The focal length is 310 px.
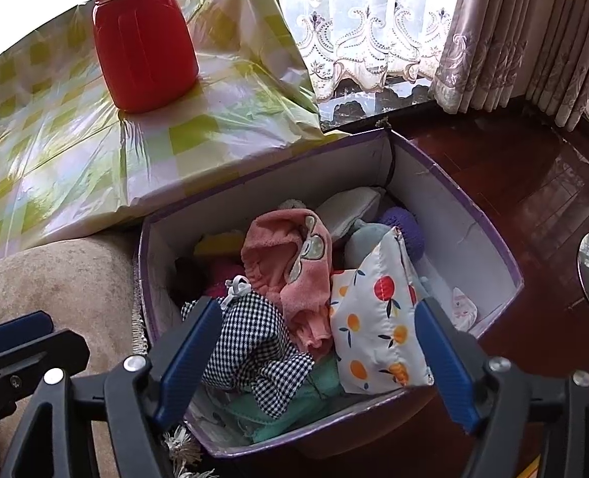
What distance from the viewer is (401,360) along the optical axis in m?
0.194

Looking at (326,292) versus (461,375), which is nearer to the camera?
(461,375)

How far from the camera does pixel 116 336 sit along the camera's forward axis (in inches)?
7.69

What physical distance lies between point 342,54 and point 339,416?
1112mm

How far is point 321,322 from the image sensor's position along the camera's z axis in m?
0.254

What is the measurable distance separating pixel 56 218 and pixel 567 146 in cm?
206.9

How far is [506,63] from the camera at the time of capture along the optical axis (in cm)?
89.5

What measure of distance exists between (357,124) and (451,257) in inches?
36.93

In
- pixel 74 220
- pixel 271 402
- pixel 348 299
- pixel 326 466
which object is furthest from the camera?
pixel 326 466

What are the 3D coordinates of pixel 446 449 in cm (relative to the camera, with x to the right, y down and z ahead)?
(41.4, 61.3, 66.0)

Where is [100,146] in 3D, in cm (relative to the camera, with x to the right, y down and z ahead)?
(-25.0, -11.3, 32.9)

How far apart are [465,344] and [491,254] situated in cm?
23.1

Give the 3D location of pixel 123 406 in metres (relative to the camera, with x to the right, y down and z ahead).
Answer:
(-0.041, 0.040, 0.058)

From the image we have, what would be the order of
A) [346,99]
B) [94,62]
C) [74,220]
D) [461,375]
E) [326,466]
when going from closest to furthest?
[461,375] → [74,220] → [94,62] → [326,466] → [346,99]

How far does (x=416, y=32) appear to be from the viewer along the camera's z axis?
95.2cm

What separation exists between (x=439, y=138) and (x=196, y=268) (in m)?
1.228

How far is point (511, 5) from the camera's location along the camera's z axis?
650 millimetres

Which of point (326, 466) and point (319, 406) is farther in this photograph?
point (326, 466)

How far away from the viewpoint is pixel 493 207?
100.9 centimetres

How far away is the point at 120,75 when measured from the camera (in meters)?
0.306

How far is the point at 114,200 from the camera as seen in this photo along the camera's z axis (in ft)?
0.898

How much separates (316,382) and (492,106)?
54.15 inches

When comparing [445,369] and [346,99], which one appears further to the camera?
[346,99]
